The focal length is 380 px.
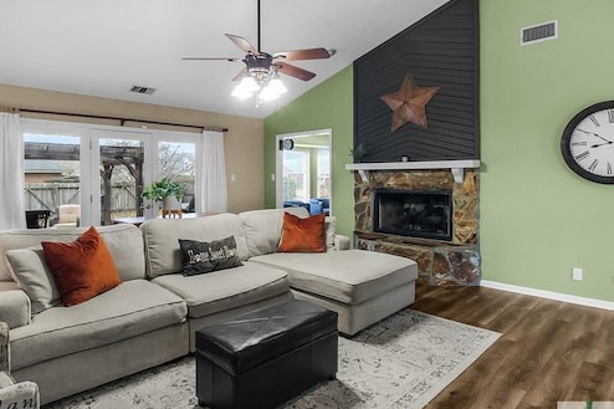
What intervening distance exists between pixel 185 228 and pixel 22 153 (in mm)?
2721

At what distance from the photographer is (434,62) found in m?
4.83

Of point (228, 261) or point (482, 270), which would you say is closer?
point (228, 261)

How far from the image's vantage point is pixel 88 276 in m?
2.55

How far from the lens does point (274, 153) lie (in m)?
6.99

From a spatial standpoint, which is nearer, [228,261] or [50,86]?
[228,261]

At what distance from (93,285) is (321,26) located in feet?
12.3

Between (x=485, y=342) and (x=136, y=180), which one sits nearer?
(x=485, y=342)

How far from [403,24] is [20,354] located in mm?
5128

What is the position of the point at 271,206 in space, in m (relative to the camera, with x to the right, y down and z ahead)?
(-0.68, 0.04, 7.12)

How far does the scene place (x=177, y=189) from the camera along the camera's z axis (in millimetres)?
4907

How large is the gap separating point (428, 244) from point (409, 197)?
732 mm

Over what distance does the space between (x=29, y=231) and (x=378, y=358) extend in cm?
274

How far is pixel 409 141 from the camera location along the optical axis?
5.12 m

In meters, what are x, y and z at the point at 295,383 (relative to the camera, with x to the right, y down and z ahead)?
(-0.07, 1.03, 2.24)

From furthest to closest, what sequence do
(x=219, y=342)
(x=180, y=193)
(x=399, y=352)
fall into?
(x=180, y=193) > (x=399, y=352) > (x=219, y=342)

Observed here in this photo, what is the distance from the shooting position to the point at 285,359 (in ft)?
7.14

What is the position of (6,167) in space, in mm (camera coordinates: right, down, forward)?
(-3536, -441, 4278)

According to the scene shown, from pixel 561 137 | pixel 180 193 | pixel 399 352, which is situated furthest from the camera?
pixel 180 193

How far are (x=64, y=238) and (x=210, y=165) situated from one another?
3.61 metres

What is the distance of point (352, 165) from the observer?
561cm

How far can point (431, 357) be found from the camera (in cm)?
287

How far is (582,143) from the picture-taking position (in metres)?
3.91
